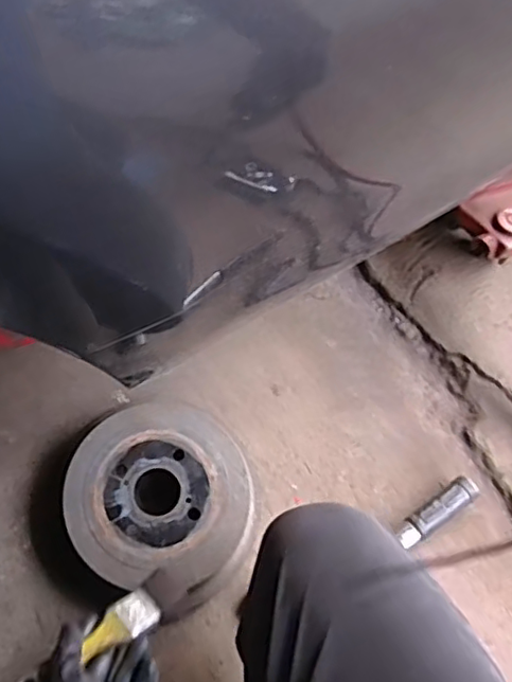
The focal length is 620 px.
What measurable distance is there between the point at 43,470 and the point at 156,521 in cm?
16.6

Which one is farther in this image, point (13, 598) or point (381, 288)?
point (381, 288)

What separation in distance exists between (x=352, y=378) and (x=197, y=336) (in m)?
0.22

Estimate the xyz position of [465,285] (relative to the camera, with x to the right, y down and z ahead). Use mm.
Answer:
(298, -81, 924)

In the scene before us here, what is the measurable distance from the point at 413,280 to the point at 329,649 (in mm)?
584

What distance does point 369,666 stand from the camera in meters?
0.45

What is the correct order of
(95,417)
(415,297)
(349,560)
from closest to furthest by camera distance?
(349,560) → (95,417) → (415,297)

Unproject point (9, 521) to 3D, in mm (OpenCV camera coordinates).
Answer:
(-298, 218, 735)

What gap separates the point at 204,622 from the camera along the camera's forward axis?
717 millimetres

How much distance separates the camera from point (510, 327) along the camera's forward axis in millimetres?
894

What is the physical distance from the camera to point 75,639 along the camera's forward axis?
502mm

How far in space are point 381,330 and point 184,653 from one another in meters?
0.48

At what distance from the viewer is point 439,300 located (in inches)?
36.00

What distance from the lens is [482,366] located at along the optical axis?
34.51 inches

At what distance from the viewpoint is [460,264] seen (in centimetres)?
93.7

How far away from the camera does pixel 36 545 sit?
0.73 metres

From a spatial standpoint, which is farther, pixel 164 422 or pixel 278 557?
pixel 164 422

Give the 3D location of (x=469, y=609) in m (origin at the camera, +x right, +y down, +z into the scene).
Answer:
(0.241, 0.307, 0.756)

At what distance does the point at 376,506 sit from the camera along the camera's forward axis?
0.79 meters

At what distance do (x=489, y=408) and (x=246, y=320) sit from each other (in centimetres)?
33.9

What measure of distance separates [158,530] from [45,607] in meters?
0.16

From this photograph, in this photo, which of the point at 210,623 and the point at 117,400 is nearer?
the point at 210,623

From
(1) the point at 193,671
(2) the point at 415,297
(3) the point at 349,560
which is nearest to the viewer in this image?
(3) the point at 349,560
